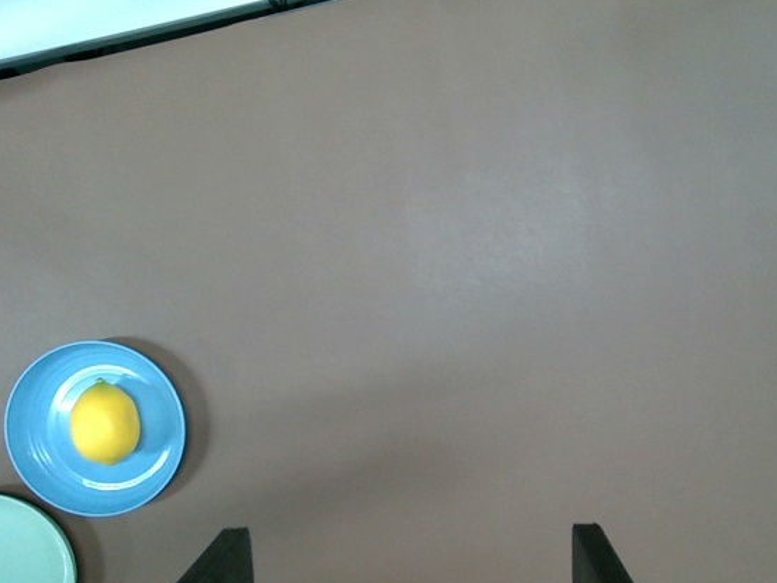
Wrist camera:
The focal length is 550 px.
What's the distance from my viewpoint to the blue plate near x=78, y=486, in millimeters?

618

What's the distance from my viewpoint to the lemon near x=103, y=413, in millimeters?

570

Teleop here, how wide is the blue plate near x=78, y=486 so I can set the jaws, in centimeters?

19.7

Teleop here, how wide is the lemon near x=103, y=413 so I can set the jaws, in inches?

3.1

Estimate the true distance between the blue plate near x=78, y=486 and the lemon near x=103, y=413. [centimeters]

11.9

